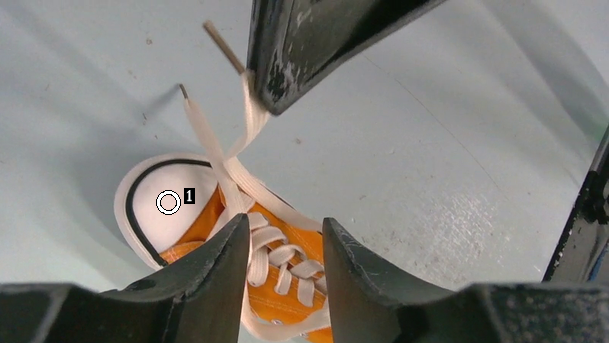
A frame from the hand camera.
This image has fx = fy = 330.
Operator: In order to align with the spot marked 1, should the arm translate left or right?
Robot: The spot marked 1 lies to the gripper's left.
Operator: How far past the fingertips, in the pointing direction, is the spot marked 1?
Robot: Only counting the approach direction, the spot marked 1 is forward of the fingertip plane by 34 millimetres.
